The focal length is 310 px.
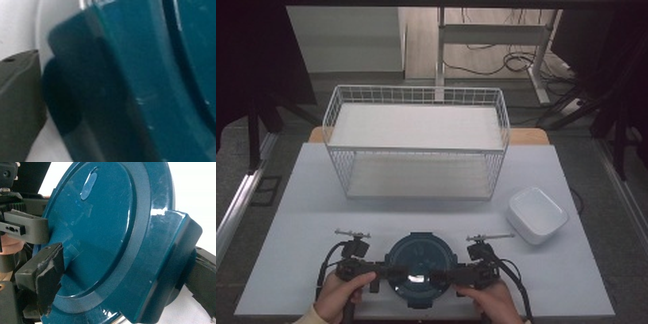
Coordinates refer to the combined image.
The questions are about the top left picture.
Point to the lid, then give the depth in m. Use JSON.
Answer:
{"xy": [187, 62], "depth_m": 0.076}

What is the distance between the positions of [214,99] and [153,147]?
2.8cm

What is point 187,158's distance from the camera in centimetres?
7.1

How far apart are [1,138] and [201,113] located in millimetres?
50

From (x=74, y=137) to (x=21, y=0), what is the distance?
0.241 ft

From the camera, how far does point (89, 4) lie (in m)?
0.062

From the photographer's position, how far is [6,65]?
0.088m

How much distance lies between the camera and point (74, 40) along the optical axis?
0.206ft

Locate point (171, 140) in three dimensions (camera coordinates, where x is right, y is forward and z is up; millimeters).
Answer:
(14, 68, -13)

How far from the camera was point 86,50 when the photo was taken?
63 millimetres

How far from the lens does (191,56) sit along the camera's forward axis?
7.8 centimetres

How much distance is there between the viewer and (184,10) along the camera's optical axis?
7.9 centimetres

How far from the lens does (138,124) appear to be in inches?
2.51

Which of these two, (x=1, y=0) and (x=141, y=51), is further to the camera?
(x=1, y=0)

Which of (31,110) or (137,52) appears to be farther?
(31,110)

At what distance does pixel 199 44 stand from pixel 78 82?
38 mm

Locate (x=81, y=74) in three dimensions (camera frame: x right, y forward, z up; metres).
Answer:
(-0.005, 0.064, 0.001)

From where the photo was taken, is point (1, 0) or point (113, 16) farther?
point (1, 0)
